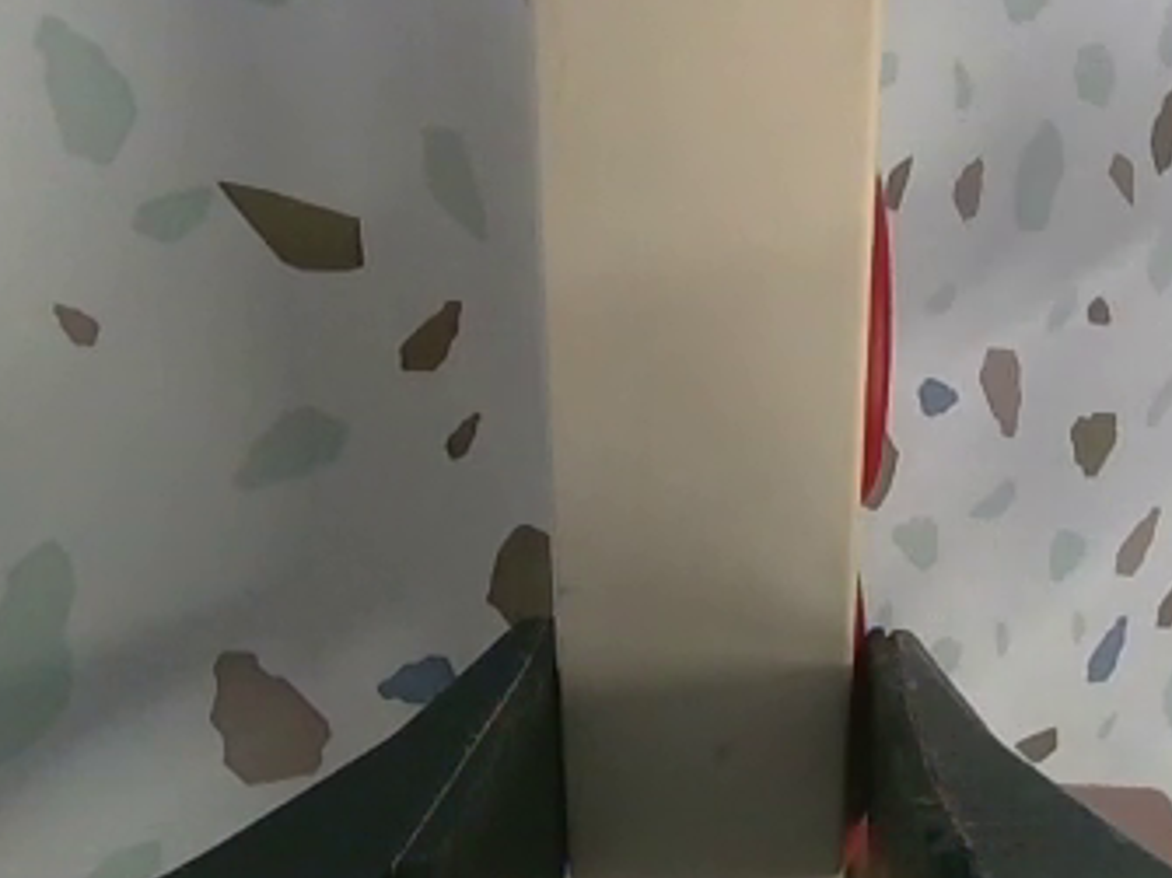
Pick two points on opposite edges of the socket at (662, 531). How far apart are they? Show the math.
Physical size: about 2.7 cm
Edge pixels: (554, 531), (858, 531)
Size in the image = 858 - 554 = 304 px
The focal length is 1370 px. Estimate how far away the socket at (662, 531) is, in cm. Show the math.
Depth = focal length * physical size / size in the image = 1370 * 2.7 / 304 = 12.2 cm
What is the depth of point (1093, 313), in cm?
28.4
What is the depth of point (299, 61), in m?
0.15
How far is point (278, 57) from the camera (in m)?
0.15
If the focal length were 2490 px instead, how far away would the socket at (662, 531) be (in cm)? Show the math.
Depth = focal length * physical size / size in the image = 2490 * 2.7 / 304 = 22.1 cm
